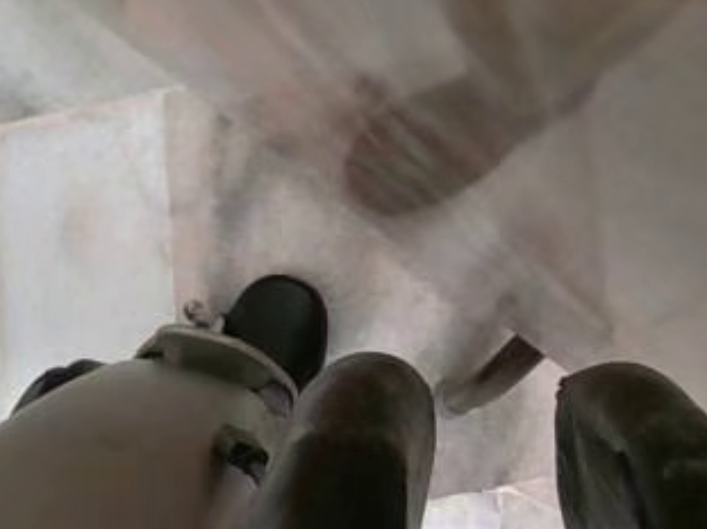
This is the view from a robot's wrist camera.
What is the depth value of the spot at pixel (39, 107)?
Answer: Approximately 643 mm
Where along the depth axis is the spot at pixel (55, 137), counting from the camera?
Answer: Approximately 643 mm
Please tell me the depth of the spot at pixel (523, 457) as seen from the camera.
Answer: Approximately 648 mm
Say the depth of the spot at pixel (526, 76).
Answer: Approximately 168 mm
